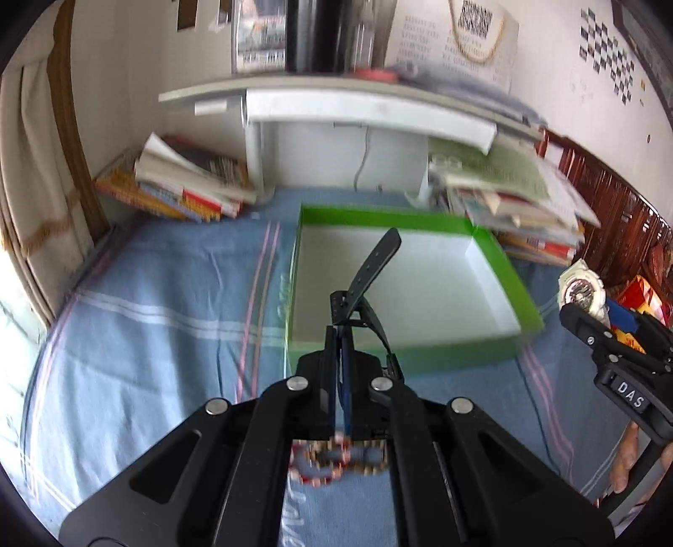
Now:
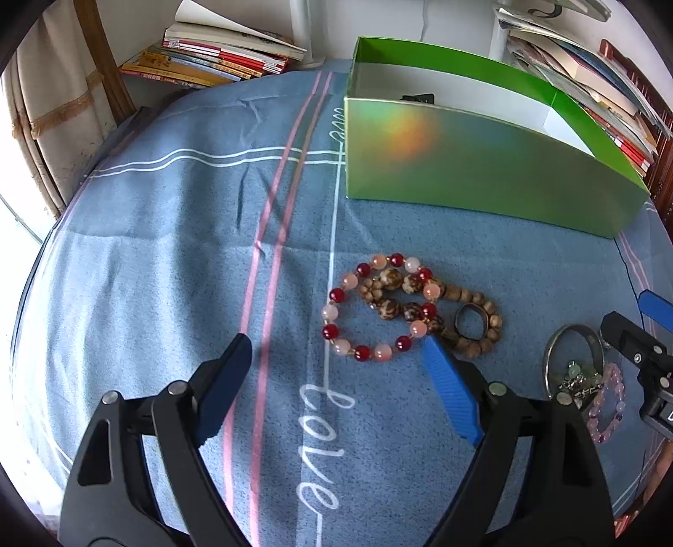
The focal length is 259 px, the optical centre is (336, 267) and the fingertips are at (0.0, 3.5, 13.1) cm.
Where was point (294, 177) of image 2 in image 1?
[254, 358]
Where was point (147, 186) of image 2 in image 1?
[138, 337]
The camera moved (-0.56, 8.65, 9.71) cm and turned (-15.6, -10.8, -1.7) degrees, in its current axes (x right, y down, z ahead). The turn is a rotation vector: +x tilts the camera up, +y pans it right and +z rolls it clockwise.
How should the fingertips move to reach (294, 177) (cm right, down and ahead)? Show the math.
In image 1: (254, 358)
Lens distortion: too large to triangulate
Estimated depth ≈ 18.2 cm
Right of the camera ≈ -3.1 cm
Down from the camera ≈ -6.6 cm
Offset = (right, down, depth) − fingertips = (-3.1, -6.6, 18.2) − (0.0, 3.5, 13.1) = (-3.1, -10.1, 5.1) cm
Between the fingers? no
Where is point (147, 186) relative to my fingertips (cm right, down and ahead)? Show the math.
In image 1: (138, 337)
Lens distortion: too large to triangulate
Estimated depth ≈ 19.8 cm
Right of the camera ≈ -18.8 cm
Down from the camera ≈ -8.0 cm
Offset = (right, down, depth) − fingertips = (-18.8, -8.0, 19.8) − (0.0, 3.5, 13.1) = (-18.8, -11.5, 6.7) cm
Between the fingers? no
